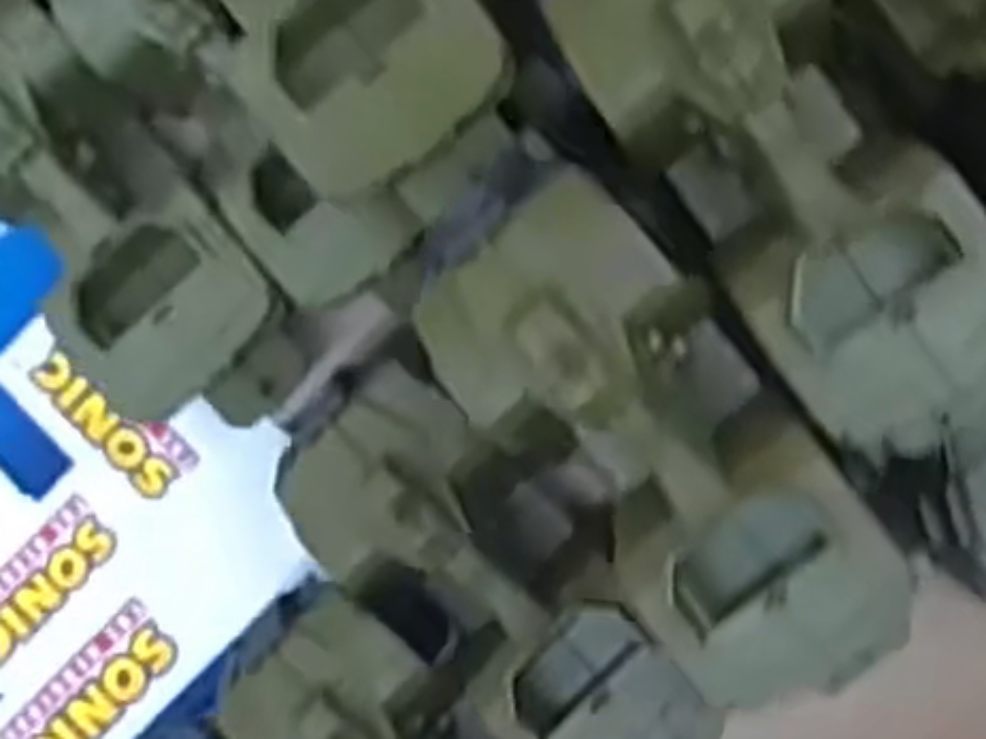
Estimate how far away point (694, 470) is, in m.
0.428
